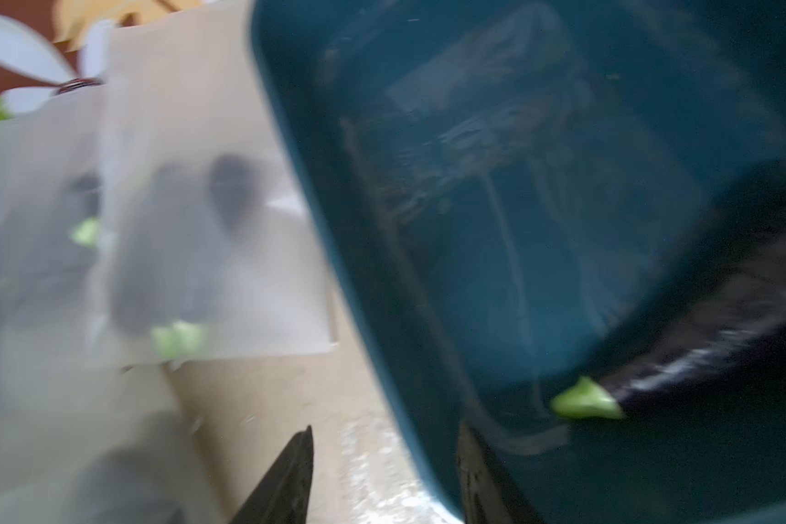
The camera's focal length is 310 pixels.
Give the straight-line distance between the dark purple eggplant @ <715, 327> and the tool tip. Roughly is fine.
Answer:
16 centimetres.
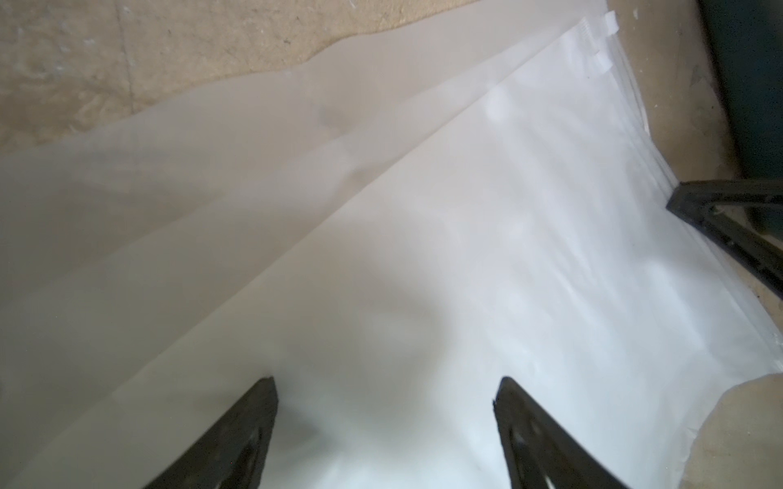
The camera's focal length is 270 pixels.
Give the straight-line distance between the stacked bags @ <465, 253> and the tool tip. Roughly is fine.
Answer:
7 centimetres.
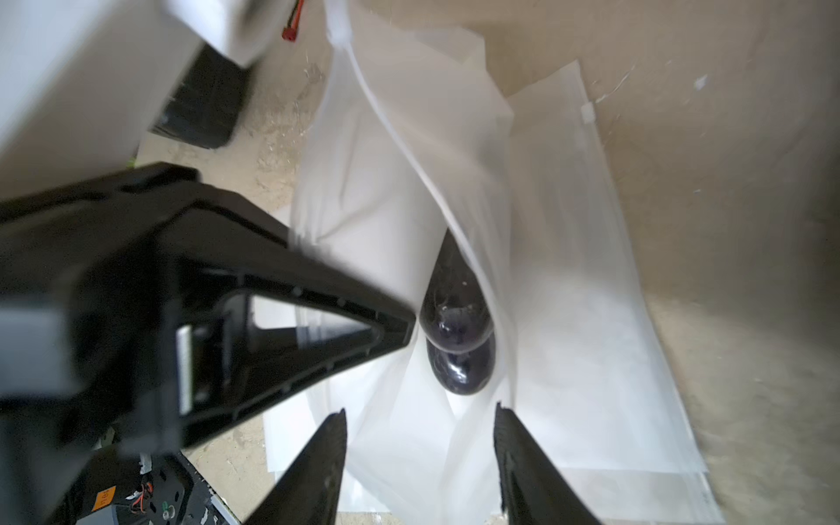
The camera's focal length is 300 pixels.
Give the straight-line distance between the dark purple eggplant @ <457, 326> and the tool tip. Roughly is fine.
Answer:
4 centimetres.
